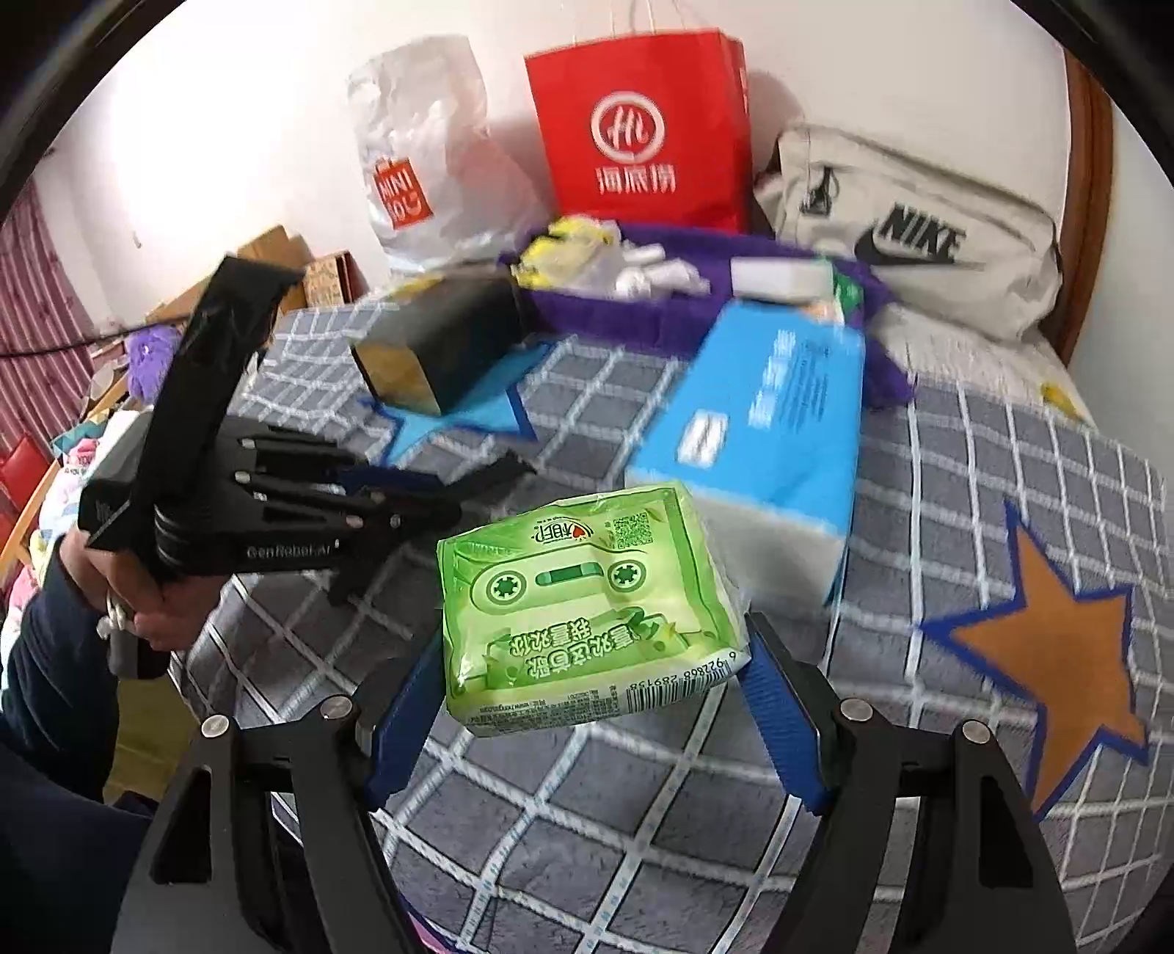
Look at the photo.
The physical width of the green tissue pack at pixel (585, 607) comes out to 70 millimeters.
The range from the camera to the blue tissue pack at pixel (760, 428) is 168 millimeters.
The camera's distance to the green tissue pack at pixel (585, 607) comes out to 102 millimeters.
